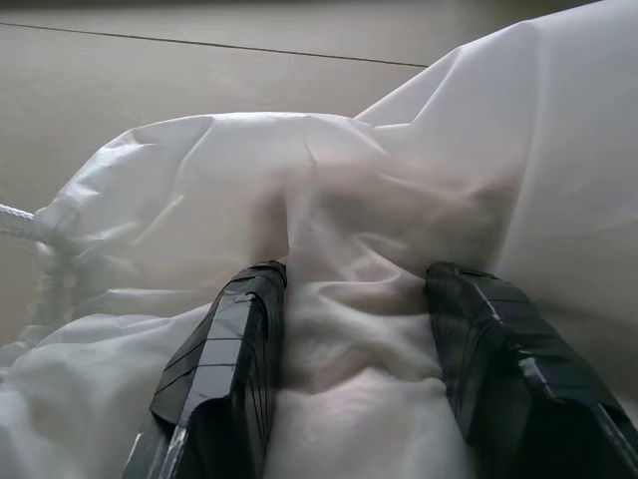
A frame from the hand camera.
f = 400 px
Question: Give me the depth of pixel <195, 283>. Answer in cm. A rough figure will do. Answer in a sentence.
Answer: The scene depth at pixel <195, 283> is 11 cm.

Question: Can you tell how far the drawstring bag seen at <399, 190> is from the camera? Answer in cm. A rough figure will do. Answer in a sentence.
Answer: The image puts the drawstring bag seen at <399, 190> at a depth of 10 cm.

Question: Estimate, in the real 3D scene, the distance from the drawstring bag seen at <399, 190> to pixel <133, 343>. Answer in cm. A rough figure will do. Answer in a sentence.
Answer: The estimated distance from pixel <133, 343> to the drawstring bag seen at <399, 190> is 7 cm.

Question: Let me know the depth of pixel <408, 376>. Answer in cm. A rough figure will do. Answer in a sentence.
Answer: Pixel <408, 376> lies at roughly 8 cm from the camera.

